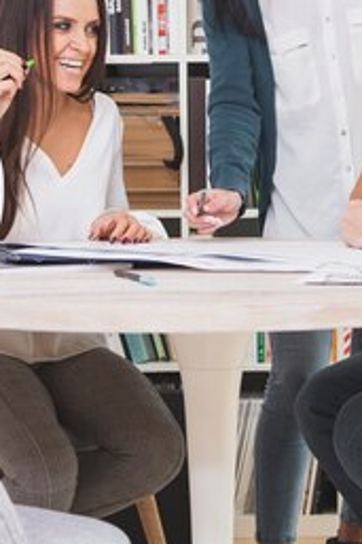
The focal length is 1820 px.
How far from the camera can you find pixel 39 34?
313 centimetres

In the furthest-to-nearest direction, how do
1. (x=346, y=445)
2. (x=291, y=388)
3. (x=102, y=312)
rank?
1. (x=291, y=388)
2. (x=346, y=445)
3. (x=102, y=312)

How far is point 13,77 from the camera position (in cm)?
289

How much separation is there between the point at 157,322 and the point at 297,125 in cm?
134

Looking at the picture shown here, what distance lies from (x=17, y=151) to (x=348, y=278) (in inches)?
37.5

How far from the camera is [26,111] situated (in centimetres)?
314

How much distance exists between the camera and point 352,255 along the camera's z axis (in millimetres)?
2626

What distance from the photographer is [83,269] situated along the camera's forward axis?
2.48 meters

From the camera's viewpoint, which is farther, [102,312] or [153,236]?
[153,236]

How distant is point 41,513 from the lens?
229 centimetres

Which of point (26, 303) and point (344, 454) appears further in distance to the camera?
point (344, 454)

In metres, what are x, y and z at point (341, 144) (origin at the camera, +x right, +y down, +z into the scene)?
(0.30, -0.23, 3.34)

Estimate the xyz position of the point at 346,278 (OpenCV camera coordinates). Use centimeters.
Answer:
(21, 1, 230)

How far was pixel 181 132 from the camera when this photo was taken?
4.24 m

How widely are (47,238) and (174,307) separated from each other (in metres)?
1.04

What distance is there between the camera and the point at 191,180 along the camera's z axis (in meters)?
4.26

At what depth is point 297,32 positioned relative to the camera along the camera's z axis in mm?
3330

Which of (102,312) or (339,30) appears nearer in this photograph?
(102,312)

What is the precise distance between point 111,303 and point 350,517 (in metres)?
1.45

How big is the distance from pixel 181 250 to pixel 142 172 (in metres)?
1.61

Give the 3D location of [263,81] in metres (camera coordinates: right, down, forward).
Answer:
(0.15, -0.35, 3.35)

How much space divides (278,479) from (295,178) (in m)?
0.55

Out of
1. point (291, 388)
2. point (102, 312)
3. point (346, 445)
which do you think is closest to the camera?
point (102, 312)
